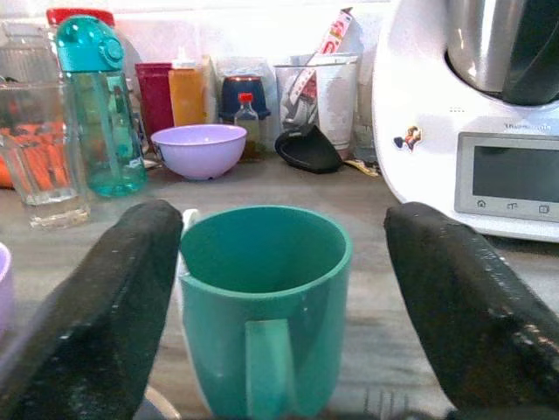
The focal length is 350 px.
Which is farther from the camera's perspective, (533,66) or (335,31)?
(335,31)

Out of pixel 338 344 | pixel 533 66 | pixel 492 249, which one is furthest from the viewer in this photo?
pixel 533 66

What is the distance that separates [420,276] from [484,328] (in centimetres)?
2.1

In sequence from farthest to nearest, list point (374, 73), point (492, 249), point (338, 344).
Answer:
point (374, 73), point (338, 344), point (492, 249)

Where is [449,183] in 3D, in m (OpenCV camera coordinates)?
(0.161, -0.021, 0.328)

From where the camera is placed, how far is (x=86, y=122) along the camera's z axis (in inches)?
16.39

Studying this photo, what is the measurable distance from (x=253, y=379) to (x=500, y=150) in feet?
1.052

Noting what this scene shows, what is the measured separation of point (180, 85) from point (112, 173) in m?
0.203

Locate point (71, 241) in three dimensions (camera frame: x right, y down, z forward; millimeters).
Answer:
(-206, 36, 353)

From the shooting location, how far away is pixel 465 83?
37.1cm

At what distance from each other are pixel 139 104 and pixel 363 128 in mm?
379

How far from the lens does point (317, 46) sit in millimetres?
593

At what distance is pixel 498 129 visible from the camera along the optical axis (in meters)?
0.333

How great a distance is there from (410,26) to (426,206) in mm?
397

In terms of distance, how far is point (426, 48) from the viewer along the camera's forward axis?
1.305 ft

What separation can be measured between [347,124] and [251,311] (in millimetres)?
478

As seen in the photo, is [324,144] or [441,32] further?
[324,144]

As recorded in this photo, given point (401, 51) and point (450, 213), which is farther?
point (401, 51)

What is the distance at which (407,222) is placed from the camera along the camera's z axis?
0.279 feet

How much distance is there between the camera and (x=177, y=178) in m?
0.521

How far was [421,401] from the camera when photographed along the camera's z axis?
17.9 centimetres

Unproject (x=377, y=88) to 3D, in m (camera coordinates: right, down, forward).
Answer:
(0.111, -0.127, 0.385)

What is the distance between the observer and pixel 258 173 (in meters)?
0.534
